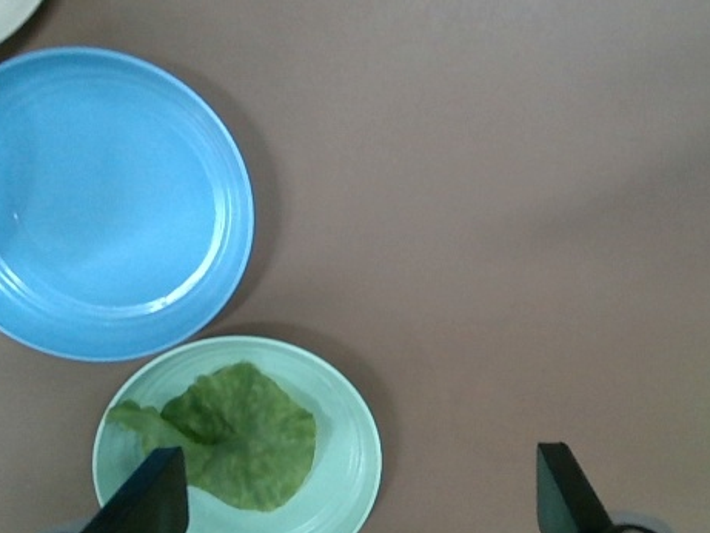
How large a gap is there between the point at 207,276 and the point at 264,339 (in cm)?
5.7

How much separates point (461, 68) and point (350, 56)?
0.074 metres

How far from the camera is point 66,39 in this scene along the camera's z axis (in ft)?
1.248

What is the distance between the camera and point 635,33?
0.383m

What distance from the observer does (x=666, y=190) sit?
1.349 ft

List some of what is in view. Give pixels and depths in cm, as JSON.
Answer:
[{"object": "mint plate", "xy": [330, 510], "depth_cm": 45.6}, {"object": "lettuce", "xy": [233, 438], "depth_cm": 43.9}]

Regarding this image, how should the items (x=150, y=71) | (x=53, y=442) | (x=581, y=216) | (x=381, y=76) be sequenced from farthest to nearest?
1. (x=53, y=442)
2. (x=581, y=216)
3. (x=381, y=76)
4. (x=150, y=71)

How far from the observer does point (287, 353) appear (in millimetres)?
423

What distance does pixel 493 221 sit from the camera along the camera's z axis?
1.362 feet

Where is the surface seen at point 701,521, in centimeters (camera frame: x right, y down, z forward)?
(29.0, 21.4, 48.4)

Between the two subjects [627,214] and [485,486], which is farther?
[485,486]

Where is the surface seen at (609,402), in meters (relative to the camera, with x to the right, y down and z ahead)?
(0.198, 0.106, 0.454)

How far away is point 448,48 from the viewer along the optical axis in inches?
15.13

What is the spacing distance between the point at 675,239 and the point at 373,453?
0.270 metres

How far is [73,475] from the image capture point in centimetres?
45.6

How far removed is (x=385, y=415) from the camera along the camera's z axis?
45.2cm

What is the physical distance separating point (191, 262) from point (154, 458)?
27.2cm

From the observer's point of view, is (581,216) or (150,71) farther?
(581,216)
